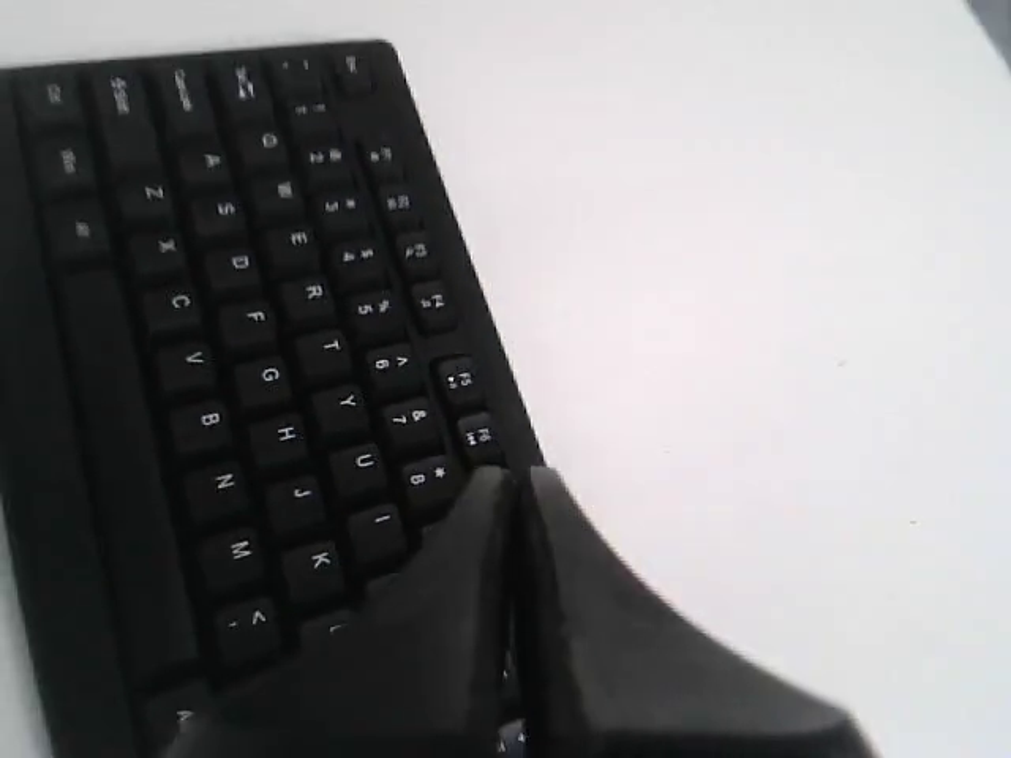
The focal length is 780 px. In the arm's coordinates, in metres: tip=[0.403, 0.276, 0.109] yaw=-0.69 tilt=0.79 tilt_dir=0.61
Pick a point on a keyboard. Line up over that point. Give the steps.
Keyboard: pixel (258, 386)
Spot straight below the gripper: (384, 618)
Error right in the image ≈ -0.045 m
Error up in the image ≈ 0.062 m
Image right, in the arm's axes = (cos(yaw), sin(yaw)) = (cos(-0.69), sin(-0.69)) = (0.771, -0.637)
Image up, in the arm's axes = (-sin(yaw), cos(yaw)) = (0.637, 0.771)
Move = error right · image right + error up · image up = -0.045 · (0.771, -0.637) + 0.062 · (0.637, 0.771) = (0.005, 0.076) m
New position = tip + move = (0.403, 0.276) + (0.005, 0.076) = (0.408, 0.352) m
Distance to move = √(0.005² + 0.076²) = 0.076 m
Lined up to begin with (within 0.02 m)? 0.076 ≥ 0.02, so no
